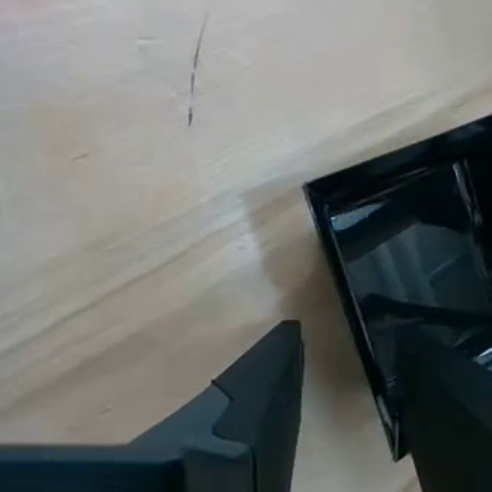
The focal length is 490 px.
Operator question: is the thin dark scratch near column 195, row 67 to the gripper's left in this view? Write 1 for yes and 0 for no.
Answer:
1
